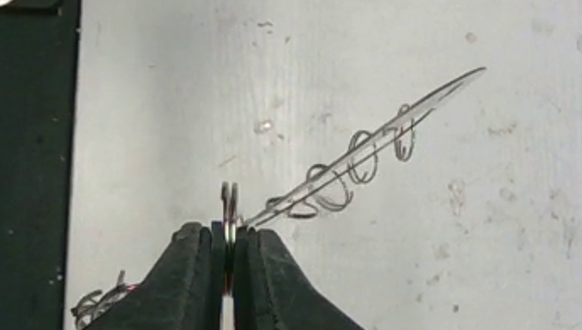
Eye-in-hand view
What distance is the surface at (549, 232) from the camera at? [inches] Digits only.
18.0
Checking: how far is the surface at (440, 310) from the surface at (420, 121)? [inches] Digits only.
4.4
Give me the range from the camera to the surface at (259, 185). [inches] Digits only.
16.7
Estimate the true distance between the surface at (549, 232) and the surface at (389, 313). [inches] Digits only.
4.4
